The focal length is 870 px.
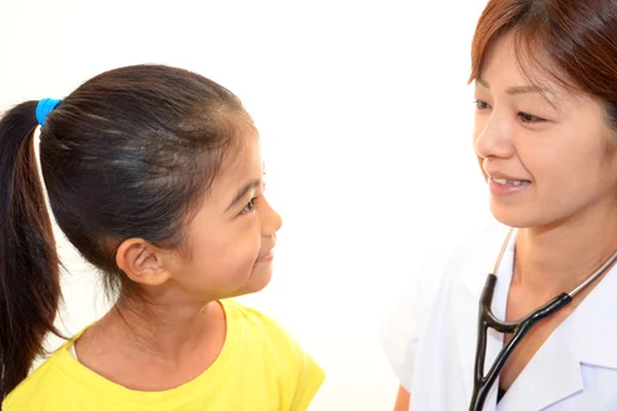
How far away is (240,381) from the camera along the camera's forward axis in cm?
108

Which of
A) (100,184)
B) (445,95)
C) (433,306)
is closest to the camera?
(100,184)

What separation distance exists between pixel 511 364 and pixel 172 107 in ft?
1.87

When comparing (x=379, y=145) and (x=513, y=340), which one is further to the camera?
(x=379, y=145)

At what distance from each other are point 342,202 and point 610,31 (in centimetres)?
83

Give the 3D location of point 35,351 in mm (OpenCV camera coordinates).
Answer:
(-332, 178, 1070)

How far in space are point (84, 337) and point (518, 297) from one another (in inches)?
23.2

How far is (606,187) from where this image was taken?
1083 millimetres

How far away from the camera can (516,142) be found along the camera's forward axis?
1034 millimetres

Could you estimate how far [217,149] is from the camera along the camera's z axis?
0.97 meters

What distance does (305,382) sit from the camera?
1152mm

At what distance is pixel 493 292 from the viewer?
3.93 ft

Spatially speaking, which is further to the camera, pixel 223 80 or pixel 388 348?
pixel 223 80

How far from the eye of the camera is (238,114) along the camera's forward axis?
101 centimetres

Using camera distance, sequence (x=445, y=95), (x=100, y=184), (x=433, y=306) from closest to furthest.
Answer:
(x=100, y=184)
(x=433, y=306)
(x=445, y=95)

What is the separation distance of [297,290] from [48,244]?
789 millimetres

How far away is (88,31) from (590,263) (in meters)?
1.06

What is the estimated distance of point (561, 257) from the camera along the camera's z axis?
1.16 meters

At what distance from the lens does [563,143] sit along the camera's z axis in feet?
3.32

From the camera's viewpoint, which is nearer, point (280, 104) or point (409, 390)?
point (409, 390)

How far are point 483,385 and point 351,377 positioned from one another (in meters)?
0.70

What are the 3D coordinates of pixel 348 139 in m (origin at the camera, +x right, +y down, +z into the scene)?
(0.08, -0.13, 1.70)

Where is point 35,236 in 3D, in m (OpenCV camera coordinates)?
(-0.31, 0.04, 1.01)
